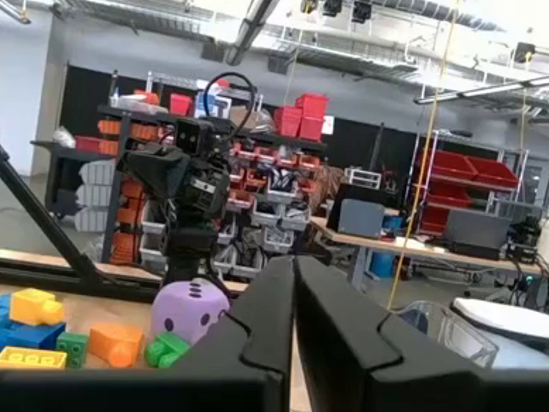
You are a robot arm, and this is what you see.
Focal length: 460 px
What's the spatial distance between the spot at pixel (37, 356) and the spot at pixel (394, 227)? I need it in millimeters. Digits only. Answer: 2537
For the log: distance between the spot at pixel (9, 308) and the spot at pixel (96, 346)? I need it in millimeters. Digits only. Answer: 125
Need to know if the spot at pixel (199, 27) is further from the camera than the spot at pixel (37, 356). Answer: Yes
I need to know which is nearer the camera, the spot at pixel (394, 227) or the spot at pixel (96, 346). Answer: spot at pixel (96, 346)
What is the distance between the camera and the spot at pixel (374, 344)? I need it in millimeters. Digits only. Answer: 64
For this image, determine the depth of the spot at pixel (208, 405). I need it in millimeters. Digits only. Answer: 34
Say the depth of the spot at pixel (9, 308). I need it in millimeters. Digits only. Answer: 550
